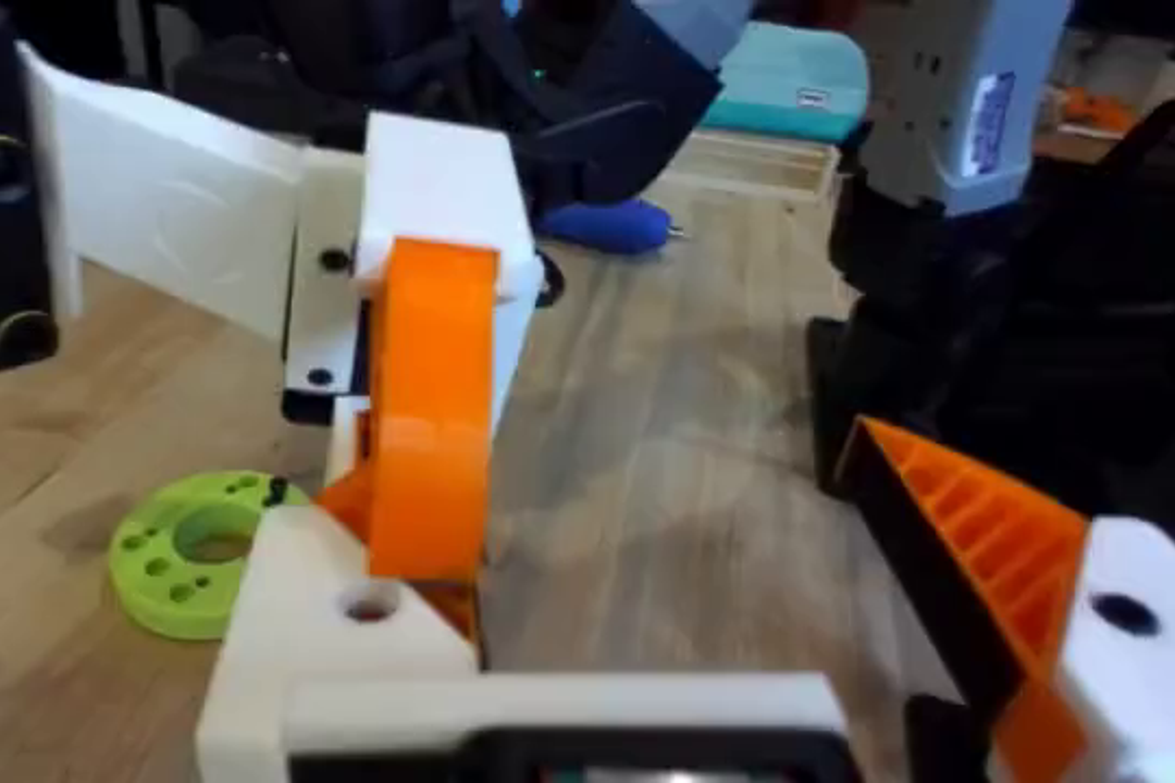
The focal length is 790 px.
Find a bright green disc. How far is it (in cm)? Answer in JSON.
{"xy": [181, 542], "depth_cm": 35.3}
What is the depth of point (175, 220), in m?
0.235
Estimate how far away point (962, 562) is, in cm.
12.8
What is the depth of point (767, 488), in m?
0.433
